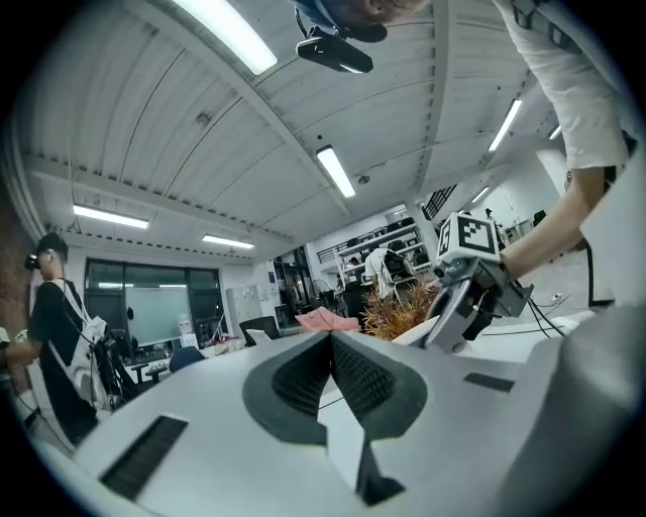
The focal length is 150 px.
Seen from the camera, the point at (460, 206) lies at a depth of 15.1 ft.
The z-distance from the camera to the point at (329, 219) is 12.8 ft.
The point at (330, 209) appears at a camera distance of 11.2 ft.
